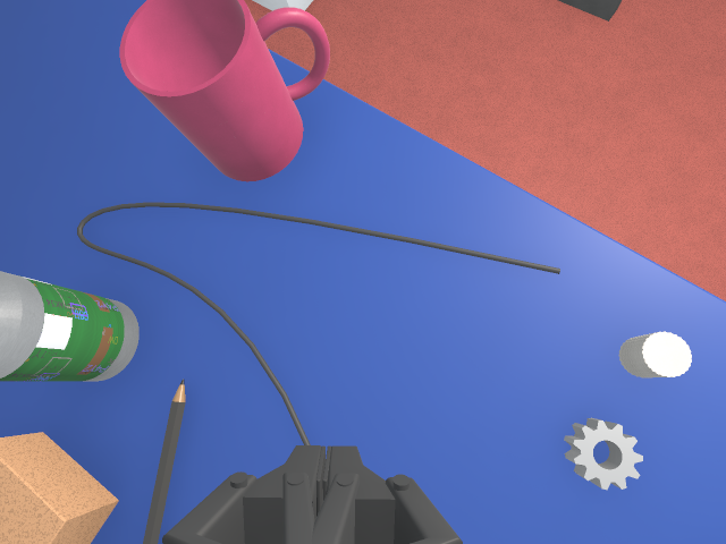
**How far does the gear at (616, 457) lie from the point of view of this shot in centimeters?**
22.5

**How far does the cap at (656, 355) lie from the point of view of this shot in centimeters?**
21.7

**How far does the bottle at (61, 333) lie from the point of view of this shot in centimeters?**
23.1

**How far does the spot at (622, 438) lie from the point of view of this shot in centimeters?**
22.1

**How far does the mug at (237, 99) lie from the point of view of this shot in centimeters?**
23.4

